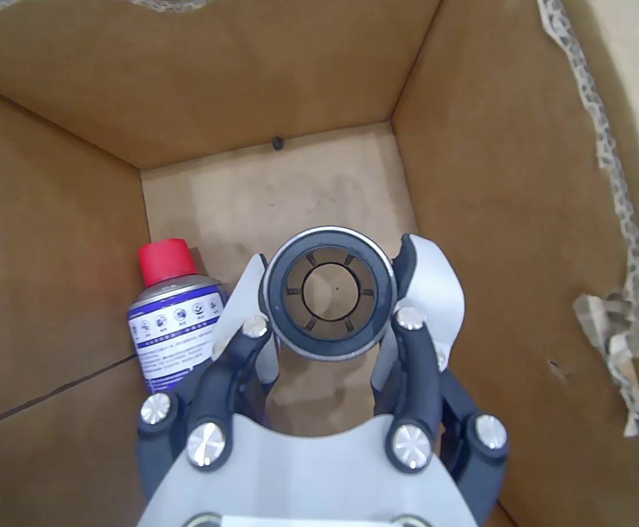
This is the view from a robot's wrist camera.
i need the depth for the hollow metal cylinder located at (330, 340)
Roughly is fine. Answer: about 11 centimetres
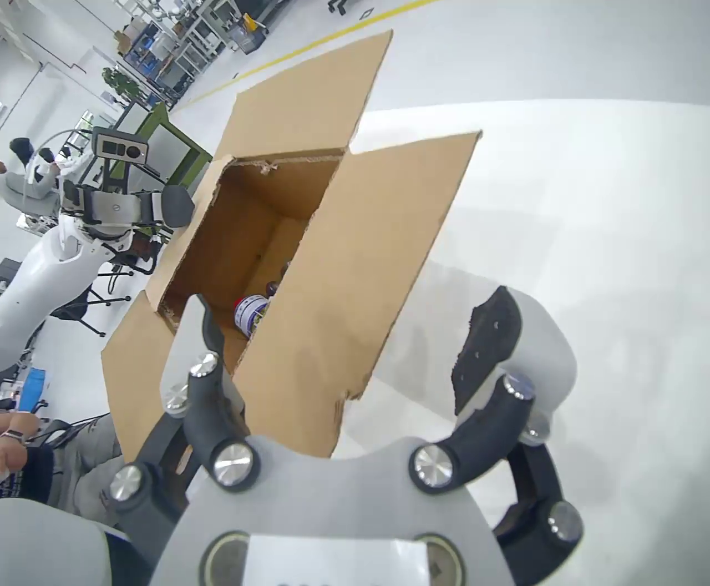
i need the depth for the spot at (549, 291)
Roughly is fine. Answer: about 23 centimetres
